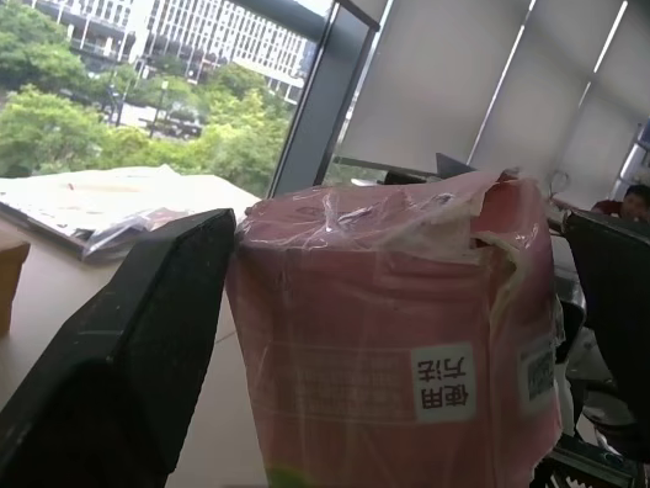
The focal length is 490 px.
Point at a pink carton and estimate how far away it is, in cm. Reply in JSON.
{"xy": [392, 306], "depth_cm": 8.5}
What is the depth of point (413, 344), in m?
0.08
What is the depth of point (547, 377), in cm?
8.8
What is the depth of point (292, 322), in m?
0.09
